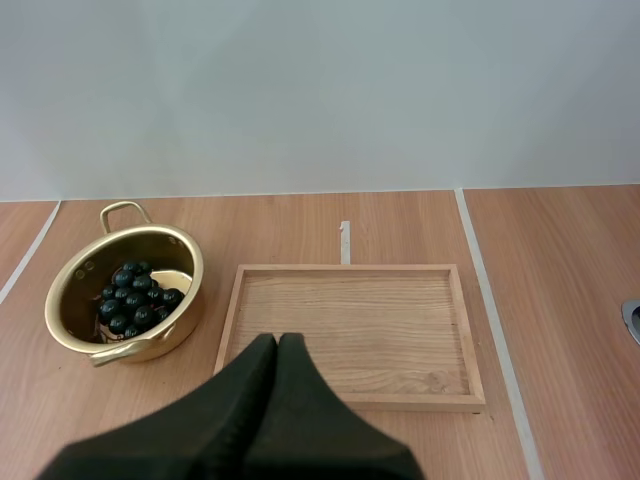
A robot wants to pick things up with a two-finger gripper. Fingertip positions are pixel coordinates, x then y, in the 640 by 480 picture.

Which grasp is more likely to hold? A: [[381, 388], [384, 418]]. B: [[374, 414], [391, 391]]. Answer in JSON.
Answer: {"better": "A", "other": "off_balance"}

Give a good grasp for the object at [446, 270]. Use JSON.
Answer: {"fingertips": [[357, 291], [364, 257]]}

